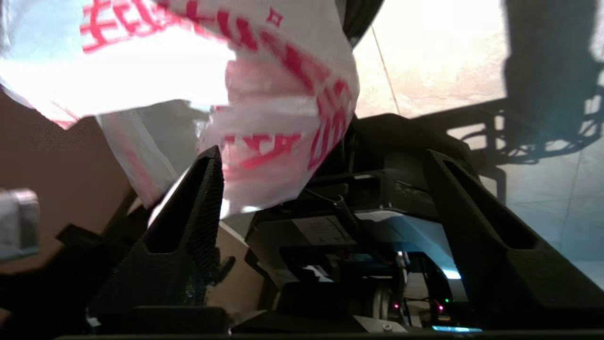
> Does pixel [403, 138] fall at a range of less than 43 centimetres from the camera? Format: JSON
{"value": false}
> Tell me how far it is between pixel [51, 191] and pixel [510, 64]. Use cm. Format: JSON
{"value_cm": 86.9}
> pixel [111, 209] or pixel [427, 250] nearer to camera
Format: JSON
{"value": "pixel [427, 250]"}
